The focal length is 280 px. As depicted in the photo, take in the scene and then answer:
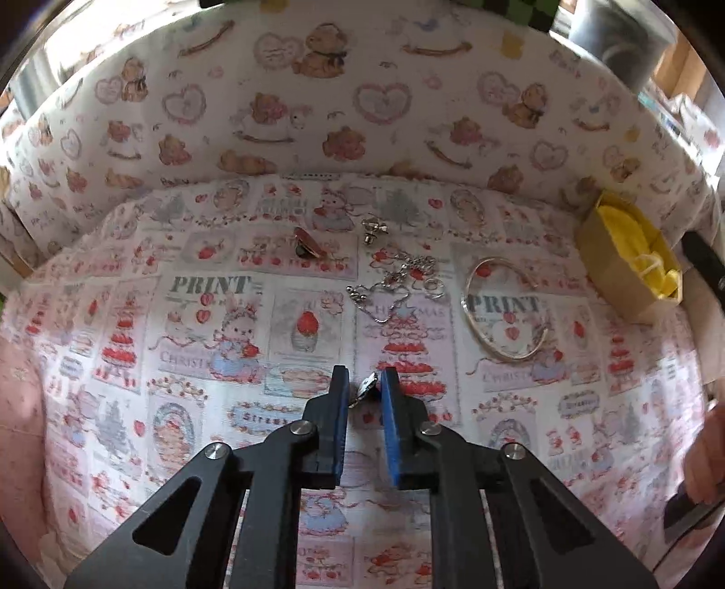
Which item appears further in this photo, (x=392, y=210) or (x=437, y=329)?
(x=392, y=210)

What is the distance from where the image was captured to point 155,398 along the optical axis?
0.112m

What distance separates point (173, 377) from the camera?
118 millimetres

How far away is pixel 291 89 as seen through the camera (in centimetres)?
12.5

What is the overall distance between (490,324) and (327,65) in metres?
0.175

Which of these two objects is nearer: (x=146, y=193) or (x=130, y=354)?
(x=130, y=354)

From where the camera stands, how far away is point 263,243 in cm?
15.6

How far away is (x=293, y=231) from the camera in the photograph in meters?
0.161

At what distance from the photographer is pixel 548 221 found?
0.188 m

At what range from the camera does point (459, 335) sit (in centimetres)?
14.2

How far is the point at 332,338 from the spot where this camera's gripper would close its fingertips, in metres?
0.023

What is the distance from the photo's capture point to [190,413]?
0.111m

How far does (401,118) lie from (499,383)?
16.9cm

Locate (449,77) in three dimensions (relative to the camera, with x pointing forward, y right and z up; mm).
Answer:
(117, 52, 132)

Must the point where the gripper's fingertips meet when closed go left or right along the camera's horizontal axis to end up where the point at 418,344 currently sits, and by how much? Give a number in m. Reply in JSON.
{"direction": "right", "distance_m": 0.030}

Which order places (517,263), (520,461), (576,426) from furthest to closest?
(517,263), (576,426), (520,461)

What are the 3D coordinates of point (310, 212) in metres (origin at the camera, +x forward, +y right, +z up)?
(0.169, -0.032, 0.057)

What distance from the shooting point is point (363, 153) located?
0.175m

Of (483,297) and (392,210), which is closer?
(483,297)

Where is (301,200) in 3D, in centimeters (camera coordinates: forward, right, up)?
(17.3, -3.9, 6.8)

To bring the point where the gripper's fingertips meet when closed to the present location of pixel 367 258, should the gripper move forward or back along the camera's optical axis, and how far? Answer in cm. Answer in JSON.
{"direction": "forward", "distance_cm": 2.8}

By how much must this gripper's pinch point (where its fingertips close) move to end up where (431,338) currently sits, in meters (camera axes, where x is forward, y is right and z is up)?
(0.009, 0.037, 0.016)

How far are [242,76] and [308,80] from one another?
0.041 m

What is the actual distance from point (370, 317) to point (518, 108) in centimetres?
16.6

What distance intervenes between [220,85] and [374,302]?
0.164 metres

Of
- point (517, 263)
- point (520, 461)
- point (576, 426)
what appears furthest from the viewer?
point (517, 263)

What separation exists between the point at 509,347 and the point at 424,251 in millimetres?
76
